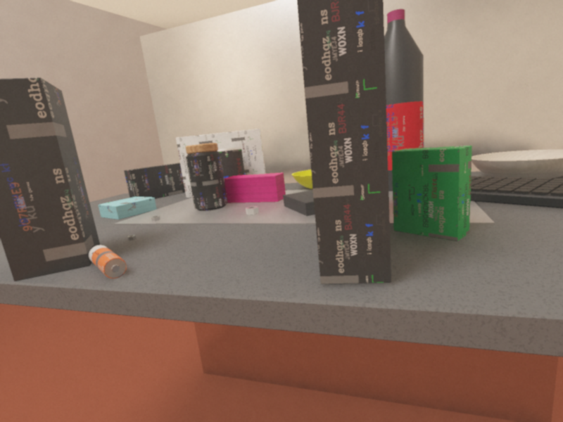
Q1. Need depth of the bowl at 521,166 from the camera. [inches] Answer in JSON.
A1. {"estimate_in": 20.1}

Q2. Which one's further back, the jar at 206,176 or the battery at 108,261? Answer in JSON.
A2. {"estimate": "jar"}

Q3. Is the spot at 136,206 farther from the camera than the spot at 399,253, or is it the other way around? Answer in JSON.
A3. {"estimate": "spot at 136,206"}

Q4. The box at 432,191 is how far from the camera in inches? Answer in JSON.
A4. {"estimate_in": 12.3}

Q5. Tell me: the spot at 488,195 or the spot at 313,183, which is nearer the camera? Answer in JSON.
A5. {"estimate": "spot at 313,183"}

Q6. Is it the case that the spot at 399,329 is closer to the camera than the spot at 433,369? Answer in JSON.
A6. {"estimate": true}

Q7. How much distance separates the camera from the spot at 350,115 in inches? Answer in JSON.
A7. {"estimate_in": 8.3}

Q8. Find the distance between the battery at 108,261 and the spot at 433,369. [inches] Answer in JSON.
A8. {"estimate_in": 47.4}

